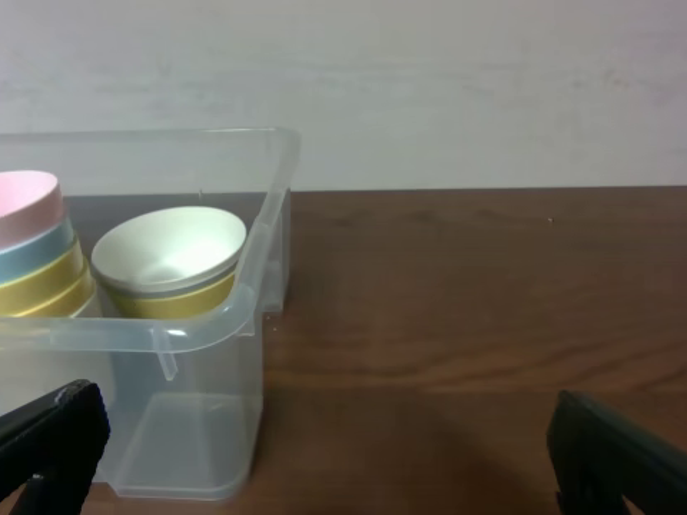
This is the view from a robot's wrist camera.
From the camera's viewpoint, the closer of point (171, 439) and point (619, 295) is point (171, 439).
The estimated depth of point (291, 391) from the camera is 32.4 cm.
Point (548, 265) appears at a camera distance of 46.1 cm.
